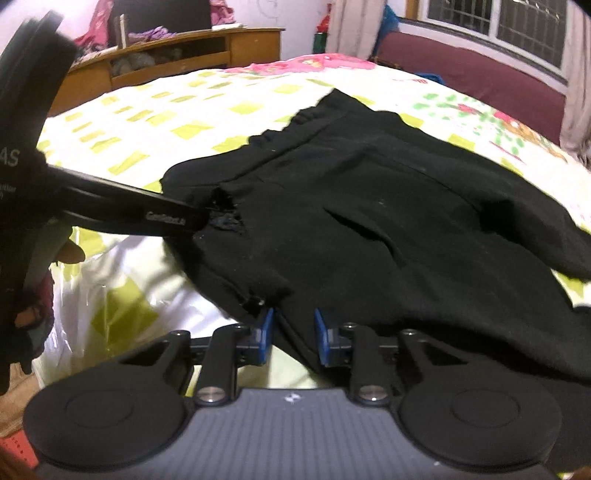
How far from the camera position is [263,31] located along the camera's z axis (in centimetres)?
121.3

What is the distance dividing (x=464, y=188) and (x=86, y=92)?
1.345m

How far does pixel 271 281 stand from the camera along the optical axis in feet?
0.462

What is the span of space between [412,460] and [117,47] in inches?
61.25

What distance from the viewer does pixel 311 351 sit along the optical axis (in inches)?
4.80

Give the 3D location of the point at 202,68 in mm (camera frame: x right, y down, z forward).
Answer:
(-451, -897, 1133)

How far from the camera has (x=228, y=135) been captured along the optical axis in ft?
1.065

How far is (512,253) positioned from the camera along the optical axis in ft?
0.648

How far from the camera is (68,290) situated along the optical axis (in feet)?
0.497

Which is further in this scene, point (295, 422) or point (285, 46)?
point (285, 46)

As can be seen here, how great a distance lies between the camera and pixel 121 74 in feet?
2.955

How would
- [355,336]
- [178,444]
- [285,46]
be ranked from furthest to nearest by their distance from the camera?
[285,46], [355,336], [178,444]

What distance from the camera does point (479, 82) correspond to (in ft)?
4.513

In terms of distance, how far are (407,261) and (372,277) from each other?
49 millimetres

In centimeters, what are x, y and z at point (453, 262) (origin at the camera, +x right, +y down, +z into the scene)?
(12.3, 1.3, 18.5)

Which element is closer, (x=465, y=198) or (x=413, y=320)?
(x=413, y=320)

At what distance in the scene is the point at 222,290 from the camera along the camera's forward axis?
14.0cm

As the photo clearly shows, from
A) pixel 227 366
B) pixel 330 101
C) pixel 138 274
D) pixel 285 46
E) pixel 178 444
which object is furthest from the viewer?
pixel 285 46

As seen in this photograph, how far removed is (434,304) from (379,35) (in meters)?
2.493

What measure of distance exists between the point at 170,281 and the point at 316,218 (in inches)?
4.28

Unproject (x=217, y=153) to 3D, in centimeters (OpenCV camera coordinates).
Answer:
(-8.4, -10.5, 29.2)

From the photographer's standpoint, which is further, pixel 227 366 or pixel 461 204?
pixel 461 204

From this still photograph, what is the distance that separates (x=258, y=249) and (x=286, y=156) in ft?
0.425
